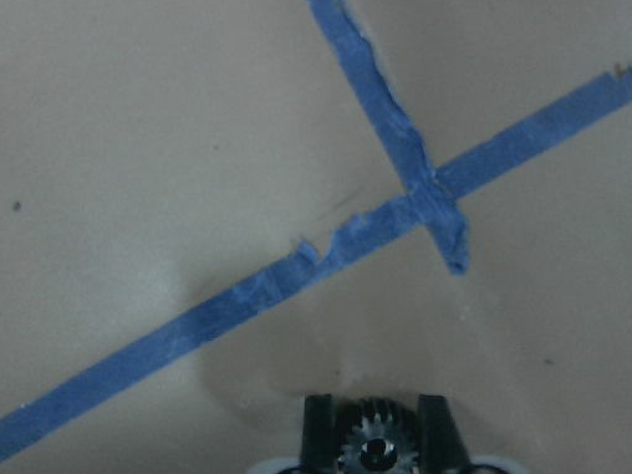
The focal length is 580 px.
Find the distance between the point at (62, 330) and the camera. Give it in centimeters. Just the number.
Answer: 15.2
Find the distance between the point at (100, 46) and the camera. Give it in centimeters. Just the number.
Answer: 14.0
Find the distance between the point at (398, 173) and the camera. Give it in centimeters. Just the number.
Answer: 14.6
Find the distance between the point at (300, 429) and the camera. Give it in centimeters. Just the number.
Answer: 15.5
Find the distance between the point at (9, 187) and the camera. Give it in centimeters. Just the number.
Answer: 14.5
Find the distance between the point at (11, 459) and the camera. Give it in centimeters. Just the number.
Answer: 15.7
